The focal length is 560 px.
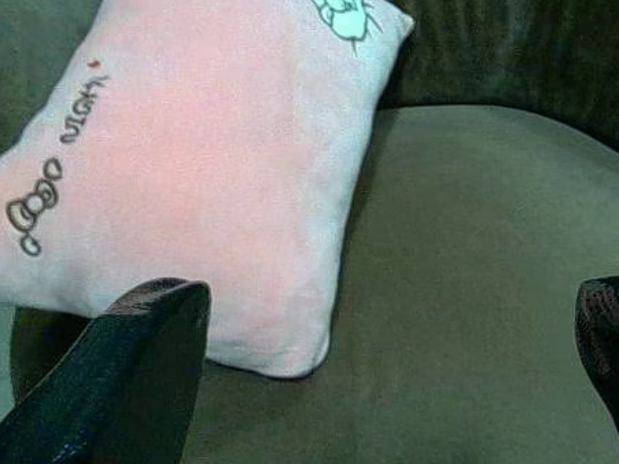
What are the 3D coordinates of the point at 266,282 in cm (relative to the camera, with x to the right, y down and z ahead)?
(-2.8, 3.4, 37.5)

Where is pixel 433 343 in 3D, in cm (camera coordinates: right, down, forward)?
(9.6, 8.7, 42.4)

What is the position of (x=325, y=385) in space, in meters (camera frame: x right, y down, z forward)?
(0.012, 0.116, 0.416)

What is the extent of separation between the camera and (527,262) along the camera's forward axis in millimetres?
466

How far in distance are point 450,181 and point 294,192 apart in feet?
0.685

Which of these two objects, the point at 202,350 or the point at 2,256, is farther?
the point at 2,256

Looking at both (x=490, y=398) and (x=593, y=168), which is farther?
(x=593, y=168)

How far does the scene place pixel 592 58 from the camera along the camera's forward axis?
55.3cm

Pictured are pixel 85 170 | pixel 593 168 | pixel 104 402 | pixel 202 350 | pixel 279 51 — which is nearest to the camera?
pixel 104 402

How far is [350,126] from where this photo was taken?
1.499 ft

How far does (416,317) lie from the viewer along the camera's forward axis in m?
0.440

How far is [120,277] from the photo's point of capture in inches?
14.03

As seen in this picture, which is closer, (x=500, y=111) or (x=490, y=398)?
(x=490, y=398)

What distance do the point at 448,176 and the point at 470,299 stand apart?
0.153 metres

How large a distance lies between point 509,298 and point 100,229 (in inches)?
12.29

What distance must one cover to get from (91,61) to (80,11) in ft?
0.330

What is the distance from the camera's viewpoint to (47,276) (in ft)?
1.203

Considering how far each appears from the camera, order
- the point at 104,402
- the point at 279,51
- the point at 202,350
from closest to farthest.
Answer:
the point at 104,402 < the point at 202,350 < the point at 279,51

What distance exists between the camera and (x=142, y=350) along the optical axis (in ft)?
0.239

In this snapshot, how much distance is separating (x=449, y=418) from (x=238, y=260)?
0.621 feet

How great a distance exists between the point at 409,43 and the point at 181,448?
0.581 meters

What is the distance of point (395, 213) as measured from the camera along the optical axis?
1.700ft

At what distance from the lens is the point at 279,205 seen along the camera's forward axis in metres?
0.393
